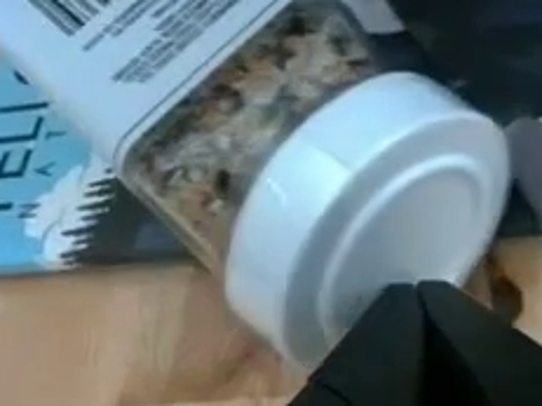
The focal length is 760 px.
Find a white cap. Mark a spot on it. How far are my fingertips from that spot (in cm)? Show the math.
Where the fingertips would meet: at (401, 329), depth: about 11.0 cm
White cap: at (378, 191), depth: about 9.9 cm
Ahead = object depth - fingertip depth = 9.9 - 11.0 = -1.1 cm
Right of the fingertips: about -0.4 cm
Down from the fingertips: about -2.0 cm
Total distance = sqrt(ahead^2 + right^2 + down^2) = sqrt((-1.1)^2 + (-0.4)^2 + (-2.0)^2) = 2.3 cm
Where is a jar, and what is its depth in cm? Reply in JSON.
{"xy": [310, 163], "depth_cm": 9.8}
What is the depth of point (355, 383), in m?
0.07
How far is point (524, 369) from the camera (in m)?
0.08
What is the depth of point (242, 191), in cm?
10.3
